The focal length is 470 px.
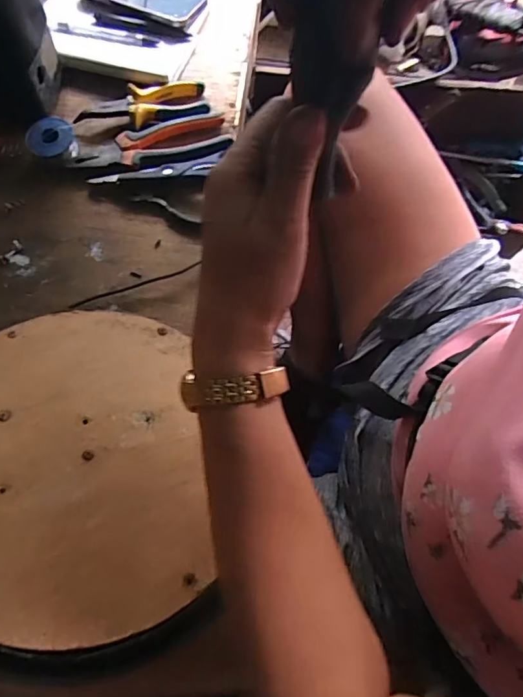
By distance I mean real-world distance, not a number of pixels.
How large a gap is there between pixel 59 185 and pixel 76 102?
0.129m

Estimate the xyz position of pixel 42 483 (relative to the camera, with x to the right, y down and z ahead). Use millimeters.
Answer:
(-158, 95, 317)

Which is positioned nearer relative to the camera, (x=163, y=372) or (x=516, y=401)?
(x=516, y=401)

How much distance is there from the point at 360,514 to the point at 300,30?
1.140 ft

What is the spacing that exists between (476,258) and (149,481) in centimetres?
38.8

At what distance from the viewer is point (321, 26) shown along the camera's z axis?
0.534 ft

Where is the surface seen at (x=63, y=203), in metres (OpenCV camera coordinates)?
(-0.227, -0.163, 0.502)

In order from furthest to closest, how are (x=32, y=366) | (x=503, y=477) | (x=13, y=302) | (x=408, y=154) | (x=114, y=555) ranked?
(x=408, y=154), (x=13, y=302), (x=32, y=366), (x=114, y=555), (x=503, y=477)

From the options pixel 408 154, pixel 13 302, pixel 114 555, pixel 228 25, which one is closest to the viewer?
pixel 114 555

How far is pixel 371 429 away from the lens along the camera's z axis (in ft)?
1.411

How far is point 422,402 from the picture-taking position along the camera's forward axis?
0.378 meters

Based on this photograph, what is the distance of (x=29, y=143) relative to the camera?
0.488m

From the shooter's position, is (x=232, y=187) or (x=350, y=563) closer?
(x=232, y=187)

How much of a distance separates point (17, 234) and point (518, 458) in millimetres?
492

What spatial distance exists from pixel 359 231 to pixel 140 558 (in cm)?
37.6

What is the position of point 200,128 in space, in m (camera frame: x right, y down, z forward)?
(-0.077, -0.257, 0.542)

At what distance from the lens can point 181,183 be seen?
1.684 ft

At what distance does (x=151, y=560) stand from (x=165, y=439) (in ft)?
0.289

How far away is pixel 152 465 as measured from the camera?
0.346 meters

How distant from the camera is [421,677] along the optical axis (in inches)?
14.81

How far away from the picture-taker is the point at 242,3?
628mm

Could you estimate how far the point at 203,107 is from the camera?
0.554 m

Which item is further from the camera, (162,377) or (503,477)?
(162,377)
